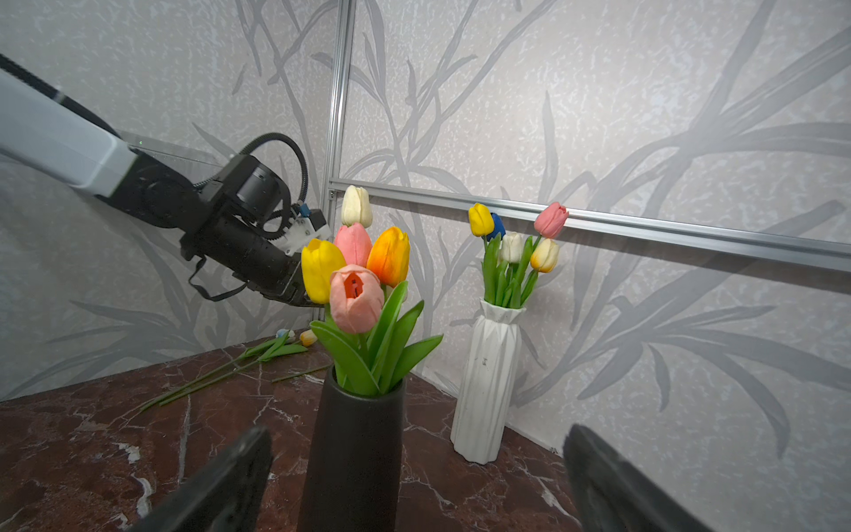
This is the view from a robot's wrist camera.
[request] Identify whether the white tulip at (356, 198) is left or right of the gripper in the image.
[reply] left
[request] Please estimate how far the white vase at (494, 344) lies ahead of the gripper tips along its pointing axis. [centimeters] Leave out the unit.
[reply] 29
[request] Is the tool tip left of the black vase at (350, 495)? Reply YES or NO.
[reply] NO.
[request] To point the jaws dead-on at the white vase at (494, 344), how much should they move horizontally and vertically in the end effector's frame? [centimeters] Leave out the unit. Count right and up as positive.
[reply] [12, -21]
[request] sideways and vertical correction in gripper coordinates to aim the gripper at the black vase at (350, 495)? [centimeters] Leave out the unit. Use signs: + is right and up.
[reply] [-5, -18]
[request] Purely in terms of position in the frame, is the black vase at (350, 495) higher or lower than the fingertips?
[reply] Lower.
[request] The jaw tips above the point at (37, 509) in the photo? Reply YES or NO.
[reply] YES.
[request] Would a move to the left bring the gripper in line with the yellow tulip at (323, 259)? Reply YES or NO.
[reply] YES.
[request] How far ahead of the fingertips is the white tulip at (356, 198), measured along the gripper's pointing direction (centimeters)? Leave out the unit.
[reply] 23
